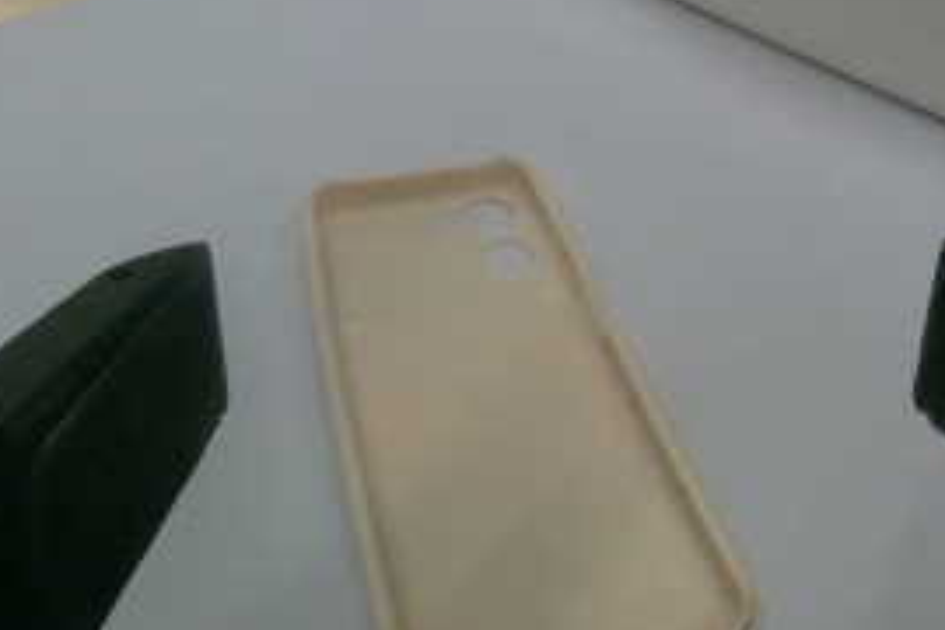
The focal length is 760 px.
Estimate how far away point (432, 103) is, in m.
0.309
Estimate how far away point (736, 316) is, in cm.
24.0
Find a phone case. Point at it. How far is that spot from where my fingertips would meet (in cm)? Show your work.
Where the fingertips would meet: pixel (559, 275), depth ≈ 11.4 cm
Phone case: pixel (537, 526), depth ≈ 18.6 cm
Ahead = object depth - fingertip depth = 18.6 - 11.4 = 7.2 cm
Right of the fingertips ≈ 0.1 cm
Down from the fingertips ≈ 6.7 cm
Straight-line distance = sqrt(ahead^2 + right^2 + down^2) = sqrt(7.2^2 + 0.1^2 + 6.7^2) = 9.8 cm
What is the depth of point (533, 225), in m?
0.262
